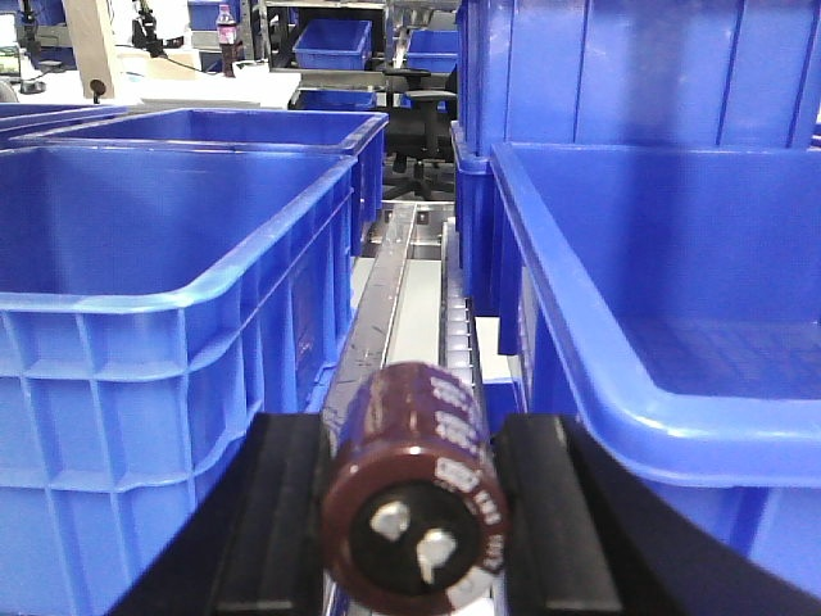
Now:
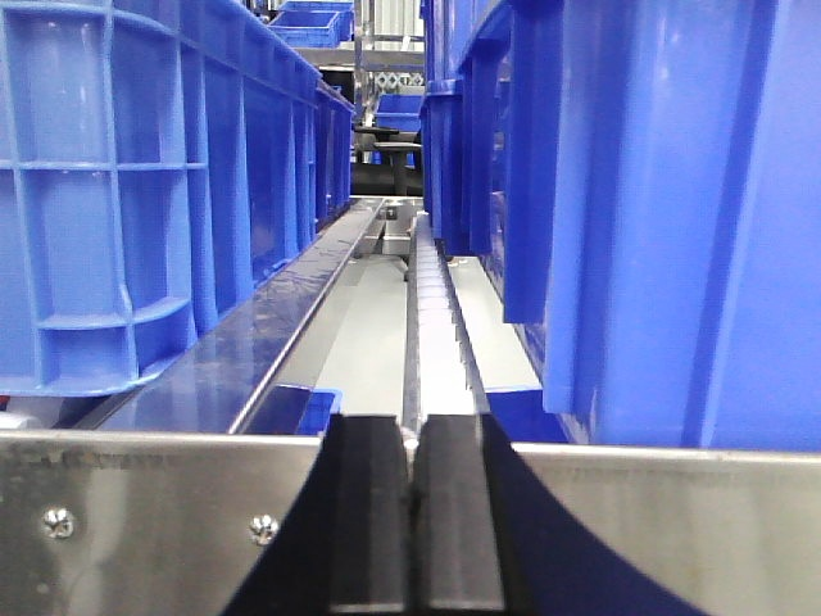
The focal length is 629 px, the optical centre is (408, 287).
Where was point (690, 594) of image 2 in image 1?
out of view
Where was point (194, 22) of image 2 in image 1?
[251, 295]
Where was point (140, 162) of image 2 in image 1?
[210, 450]
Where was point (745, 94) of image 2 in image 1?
hidden
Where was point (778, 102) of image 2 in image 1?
hidden
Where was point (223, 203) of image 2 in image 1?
[274, 392]
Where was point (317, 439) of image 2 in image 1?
out of view
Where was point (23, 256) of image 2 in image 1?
[119, 544]
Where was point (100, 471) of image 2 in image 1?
out of view
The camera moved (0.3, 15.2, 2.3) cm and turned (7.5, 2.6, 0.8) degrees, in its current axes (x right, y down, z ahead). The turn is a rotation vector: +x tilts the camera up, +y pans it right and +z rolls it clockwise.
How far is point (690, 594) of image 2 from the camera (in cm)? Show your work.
Match in image 1: out of view, so can't triangulate
Depth by eye ≈ 18.8 cm
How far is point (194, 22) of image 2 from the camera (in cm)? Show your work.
Match in image 1: (251, 295)
Lens distortion: small
Without the rotation = (251, 295) rotated by (-7.5, -2.6, -0.8) degrees = (219, 381)
Parallax in y = 381 − 22 = 359 px
Pixels from centre = 381 − 287 = 94 px
Depth = (focal length × move down − pixels from centre × move ahead) ÷ parallax = (629 × 15.2 − 94 × 2.3) ÷ 359 = (9560.8 − 216.2) ÷ 359 = 9344.6 ÷ 359 = 26.0 cm
